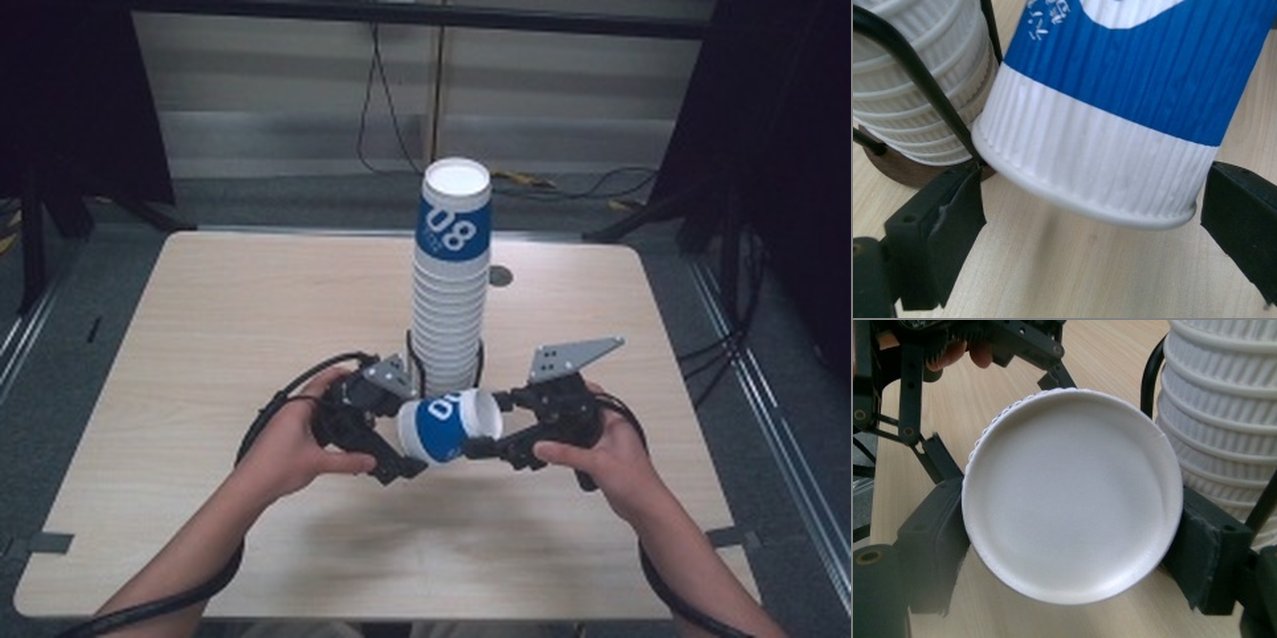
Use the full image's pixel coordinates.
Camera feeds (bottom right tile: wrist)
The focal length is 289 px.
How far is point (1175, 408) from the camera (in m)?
0.129
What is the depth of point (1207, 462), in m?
0.127
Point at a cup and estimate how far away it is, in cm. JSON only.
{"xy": [1070, 492], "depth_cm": 8.0}
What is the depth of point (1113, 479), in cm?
8.0
